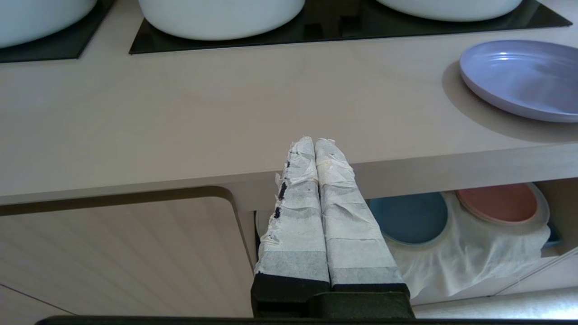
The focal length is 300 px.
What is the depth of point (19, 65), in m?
0.493
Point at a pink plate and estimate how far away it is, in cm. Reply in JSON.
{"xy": [497, 201], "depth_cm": 79.8}
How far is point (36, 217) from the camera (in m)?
0.364
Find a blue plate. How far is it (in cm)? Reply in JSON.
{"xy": [409, 216], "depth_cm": 78.1}
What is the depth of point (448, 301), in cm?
108.1
